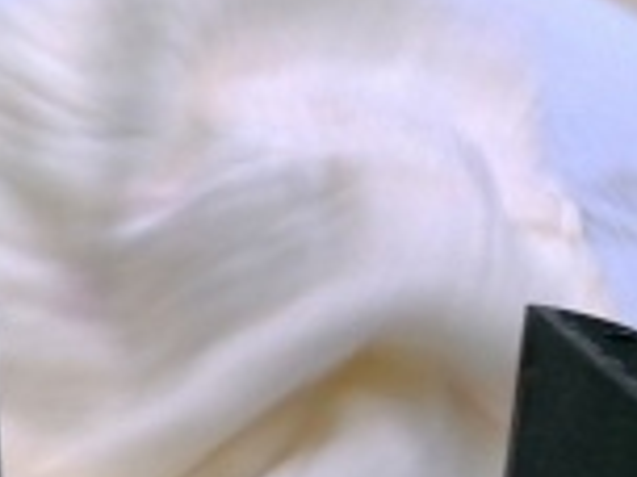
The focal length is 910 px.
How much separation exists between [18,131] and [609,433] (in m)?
0.172

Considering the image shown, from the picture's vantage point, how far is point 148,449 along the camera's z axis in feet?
0.539

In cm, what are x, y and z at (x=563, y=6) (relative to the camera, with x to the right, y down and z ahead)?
(9.4, -9.1, 39.1)

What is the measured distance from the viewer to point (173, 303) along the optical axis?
193 millimetres

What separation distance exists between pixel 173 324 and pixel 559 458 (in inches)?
4.20

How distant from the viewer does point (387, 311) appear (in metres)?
0.192

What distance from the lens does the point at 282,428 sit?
17.8 cm

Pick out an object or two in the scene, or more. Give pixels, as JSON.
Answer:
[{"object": "cloth", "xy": [266, 219]}]

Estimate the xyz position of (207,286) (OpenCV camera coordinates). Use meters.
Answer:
(-0.024, 0.010, 0.195)

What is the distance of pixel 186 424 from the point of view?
0.169 m

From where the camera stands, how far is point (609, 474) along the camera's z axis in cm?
8.9

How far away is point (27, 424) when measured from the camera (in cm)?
16.3

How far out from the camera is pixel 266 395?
0.178m
